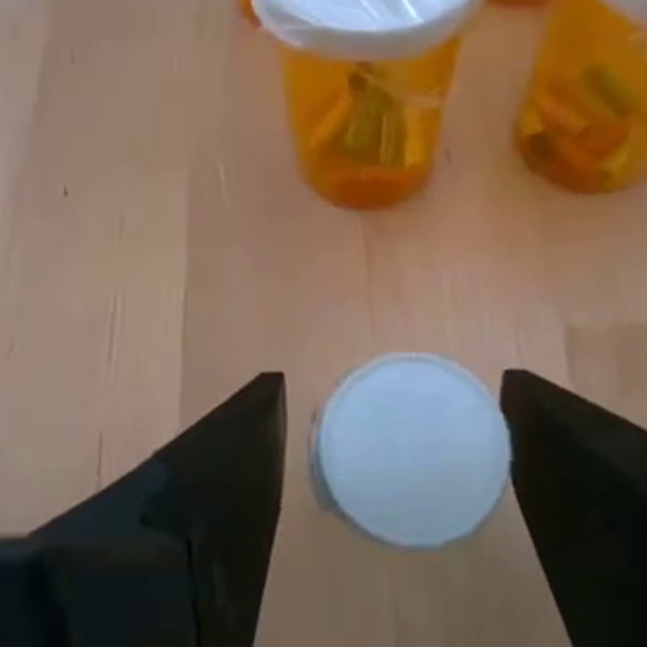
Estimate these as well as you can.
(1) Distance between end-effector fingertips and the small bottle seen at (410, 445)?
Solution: 2.7 cm
